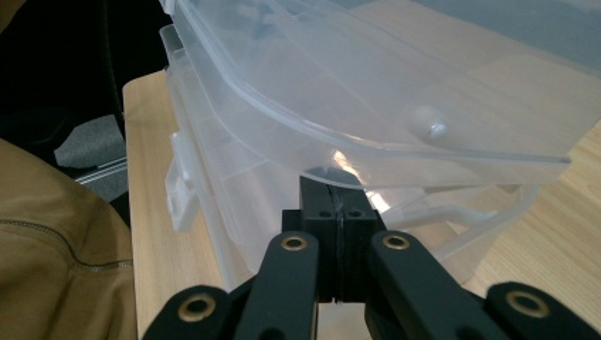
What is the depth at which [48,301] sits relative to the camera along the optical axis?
0.835 ft

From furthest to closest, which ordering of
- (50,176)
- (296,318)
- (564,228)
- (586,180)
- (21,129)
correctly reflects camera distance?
(21,129)
(50,176)
(586,180)
(564,228)
(296,318)

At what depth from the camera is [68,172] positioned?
139.1cm

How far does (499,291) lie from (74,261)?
0.365 m

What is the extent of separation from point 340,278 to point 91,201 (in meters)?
0.371

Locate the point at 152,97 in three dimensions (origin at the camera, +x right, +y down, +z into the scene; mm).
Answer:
(-246, -122, 512)

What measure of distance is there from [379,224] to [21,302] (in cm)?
29.3

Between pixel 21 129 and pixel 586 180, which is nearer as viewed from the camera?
pixel 586 180

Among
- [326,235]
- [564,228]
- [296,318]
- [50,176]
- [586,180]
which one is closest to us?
[296,318]

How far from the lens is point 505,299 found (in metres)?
0.053

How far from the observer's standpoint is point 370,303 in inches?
2.83

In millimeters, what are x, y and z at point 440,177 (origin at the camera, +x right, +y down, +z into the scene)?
(54, 3, 119)

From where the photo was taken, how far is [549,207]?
0.274 meters

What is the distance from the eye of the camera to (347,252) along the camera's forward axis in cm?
7.8

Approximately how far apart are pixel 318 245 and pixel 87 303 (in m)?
0.318

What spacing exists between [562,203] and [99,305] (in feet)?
1.433

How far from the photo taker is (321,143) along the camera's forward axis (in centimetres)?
9.7

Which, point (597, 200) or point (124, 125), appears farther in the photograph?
point (124, 125)

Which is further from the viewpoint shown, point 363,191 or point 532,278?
point 532,278

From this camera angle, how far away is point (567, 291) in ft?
0.740

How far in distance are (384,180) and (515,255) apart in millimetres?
214

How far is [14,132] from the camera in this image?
0.414m

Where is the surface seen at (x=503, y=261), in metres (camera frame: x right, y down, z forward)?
(0.164, 0.074, 0.246)
